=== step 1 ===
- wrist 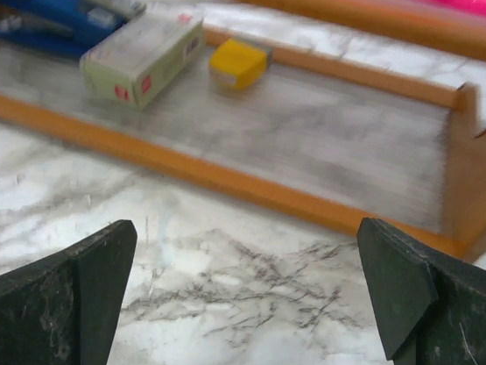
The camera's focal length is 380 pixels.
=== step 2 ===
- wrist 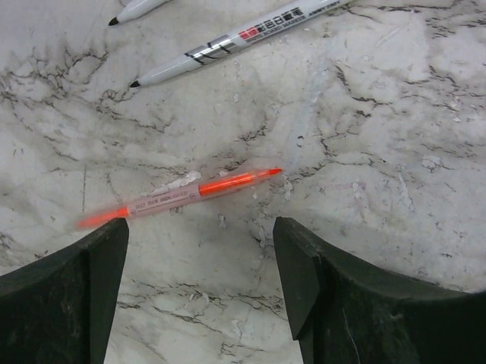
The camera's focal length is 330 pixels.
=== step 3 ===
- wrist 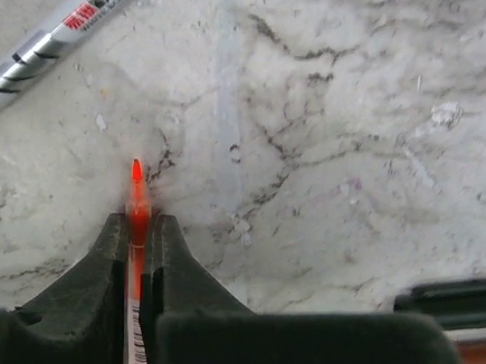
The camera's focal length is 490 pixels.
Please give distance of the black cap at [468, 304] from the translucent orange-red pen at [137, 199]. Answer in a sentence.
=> I'd say 0.111 metres.
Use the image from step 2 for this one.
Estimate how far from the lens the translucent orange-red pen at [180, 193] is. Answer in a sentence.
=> That's 0.190 metres.
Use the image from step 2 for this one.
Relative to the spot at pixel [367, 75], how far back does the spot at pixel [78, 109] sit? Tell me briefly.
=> 0.038 metres farther.
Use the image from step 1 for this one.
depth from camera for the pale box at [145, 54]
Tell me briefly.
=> Maybe 0.316 metres.
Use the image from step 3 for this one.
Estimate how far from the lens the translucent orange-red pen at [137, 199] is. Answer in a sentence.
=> It's roughly 0.146 metres from the lens.
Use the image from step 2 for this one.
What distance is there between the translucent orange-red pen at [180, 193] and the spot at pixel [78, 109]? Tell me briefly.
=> Close to 0.084 metres.
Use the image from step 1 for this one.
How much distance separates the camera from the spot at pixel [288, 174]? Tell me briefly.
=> Estimated at 0.299 metres.
